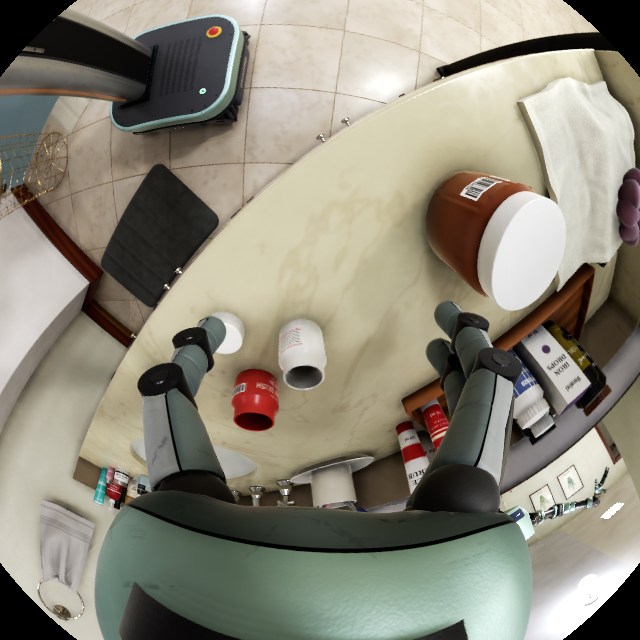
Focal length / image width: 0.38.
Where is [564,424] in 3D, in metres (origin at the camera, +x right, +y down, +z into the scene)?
(0.540, 0.231, 0.300)

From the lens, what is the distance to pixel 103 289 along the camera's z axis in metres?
1.01

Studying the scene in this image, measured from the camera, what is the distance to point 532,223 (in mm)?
105

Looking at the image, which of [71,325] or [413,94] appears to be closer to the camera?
[413,94]

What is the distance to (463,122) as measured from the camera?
13.5 cm

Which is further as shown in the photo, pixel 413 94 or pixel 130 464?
pixel 130 464

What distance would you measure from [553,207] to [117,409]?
2.114ft

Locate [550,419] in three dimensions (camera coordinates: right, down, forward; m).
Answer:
(0.374, 0.162, 0.241)

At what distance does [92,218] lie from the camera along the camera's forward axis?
0.77 meters

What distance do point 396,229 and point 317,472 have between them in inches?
21.34

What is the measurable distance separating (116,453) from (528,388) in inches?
39.60

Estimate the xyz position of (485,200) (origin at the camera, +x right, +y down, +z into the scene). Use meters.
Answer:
(0.111, -0.080, 0.122)

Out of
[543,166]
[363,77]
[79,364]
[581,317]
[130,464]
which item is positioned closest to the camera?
[543,166]

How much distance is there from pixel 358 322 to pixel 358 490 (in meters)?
0.52

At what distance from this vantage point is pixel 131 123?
429 mm

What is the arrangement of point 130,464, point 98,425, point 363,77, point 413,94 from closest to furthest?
point 413,94, point 98,425, point 130,464, point 363,77

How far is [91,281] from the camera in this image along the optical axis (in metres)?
0.85

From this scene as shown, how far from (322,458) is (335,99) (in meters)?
1.20

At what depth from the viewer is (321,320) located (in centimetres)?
25.1

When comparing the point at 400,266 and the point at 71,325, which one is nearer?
the point at 400,266

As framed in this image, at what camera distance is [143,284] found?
3.422ft

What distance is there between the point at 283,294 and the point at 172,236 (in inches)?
40.20

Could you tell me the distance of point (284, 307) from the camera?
23.6cm
